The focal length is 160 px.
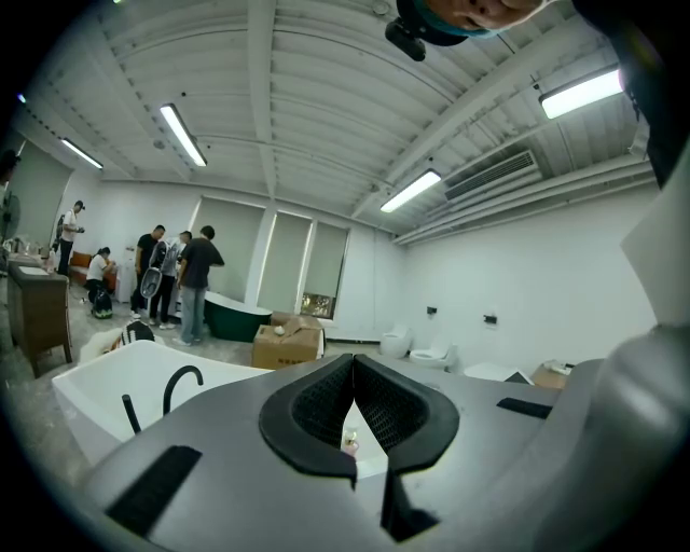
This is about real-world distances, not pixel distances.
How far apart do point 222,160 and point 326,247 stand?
2.44 meters

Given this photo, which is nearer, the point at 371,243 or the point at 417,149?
the point at 417,149

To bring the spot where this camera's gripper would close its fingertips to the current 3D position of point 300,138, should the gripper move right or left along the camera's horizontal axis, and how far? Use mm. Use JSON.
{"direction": "left", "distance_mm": 581}

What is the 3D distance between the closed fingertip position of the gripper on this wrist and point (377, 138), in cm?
208.4

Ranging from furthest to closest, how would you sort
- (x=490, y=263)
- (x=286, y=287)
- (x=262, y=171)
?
(x=286, y=287) → (x=262, y=171) → (x=490, y=263)

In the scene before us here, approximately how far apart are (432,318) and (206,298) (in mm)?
3795

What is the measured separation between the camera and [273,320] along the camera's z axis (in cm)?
220.8

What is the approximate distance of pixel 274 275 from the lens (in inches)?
115.21

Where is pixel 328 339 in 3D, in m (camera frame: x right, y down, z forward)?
(-0.398, 1.281, 3.133)

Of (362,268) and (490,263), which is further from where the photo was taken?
(362,268)

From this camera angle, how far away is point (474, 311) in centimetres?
196.7

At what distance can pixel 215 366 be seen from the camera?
2.347 feet

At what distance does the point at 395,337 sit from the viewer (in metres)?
2.72

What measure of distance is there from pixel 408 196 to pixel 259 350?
2.57 m

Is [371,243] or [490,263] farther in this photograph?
[371,243]

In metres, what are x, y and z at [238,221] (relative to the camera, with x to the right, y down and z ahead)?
(-2.129, -1.053, 2.747)

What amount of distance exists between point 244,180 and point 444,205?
138.95 inches

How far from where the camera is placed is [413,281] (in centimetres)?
333.0

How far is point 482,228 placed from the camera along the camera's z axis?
2055 millimetres

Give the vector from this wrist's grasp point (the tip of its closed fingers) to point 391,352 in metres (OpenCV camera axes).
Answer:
(0.767, 1.307, 2.572)

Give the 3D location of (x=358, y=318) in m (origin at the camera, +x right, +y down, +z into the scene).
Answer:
(0.217, 0.908, 3.346)

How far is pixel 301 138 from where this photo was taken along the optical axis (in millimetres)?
1569

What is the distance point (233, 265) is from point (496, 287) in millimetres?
4238

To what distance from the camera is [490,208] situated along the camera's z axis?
163.7cm

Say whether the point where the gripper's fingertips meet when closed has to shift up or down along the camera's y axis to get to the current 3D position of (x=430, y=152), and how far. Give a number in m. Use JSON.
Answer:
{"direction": "up", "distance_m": 1.442}

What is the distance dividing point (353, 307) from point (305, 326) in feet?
5.41

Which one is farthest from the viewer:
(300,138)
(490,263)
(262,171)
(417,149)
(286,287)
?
(286,287)
